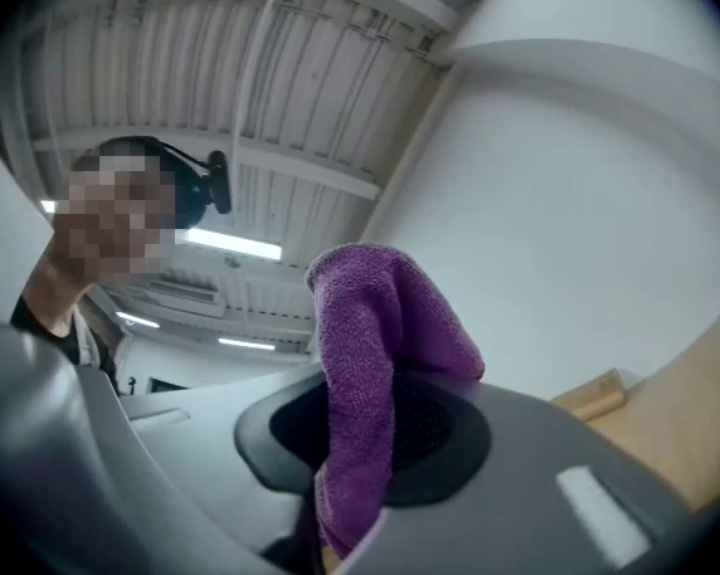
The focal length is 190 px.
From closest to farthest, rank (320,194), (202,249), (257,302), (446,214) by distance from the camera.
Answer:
(446,214) → (320,194) → (202,249) → (257,302)

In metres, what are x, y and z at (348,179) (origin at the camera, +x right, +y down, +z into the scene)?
(-0.108, -0.921, 1.465)

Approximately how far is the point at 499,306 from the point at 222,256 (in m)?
3.088

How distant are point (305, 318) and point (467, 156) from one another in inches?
154.00

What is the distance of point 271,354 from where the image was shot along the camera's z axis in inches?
153.03

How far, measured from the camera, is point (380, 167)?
5.307 ft

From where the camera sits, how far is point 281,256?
2.499 metres

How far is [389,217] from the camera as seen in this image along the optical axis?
160.7cm

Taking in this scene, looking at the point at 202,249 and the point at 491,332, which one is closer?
the point at 491,332

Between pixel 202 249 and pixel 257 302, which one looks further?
pixel 257 302

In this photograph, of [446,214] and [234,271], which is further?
[234,271]

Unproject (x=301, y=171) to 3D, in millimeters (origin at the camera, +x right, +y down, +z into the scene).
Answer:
(-494, -947, 1369)

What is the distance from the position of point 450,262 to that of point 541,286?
493mm

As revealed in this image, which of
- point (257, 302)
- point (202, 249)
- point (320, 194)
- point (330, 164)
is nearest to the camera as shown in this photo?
point (330, 164)

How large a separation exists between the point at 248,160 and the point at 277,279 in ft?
5.276

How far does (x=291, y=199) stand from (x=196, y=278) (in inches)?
91.64

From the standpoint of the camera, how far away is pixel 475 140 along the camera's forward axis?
76.3 cm

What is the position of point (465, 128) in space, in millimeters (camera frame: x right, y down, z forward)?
(632, -941, 817)

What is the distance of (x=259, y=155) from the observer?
1202 mm

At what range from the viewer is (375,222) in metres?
1.750

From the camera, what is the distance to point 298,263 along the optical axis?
265.3cm

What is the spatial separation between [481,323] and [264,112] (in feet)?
7.012

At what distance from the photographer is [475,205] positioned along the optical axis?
80.8 cm
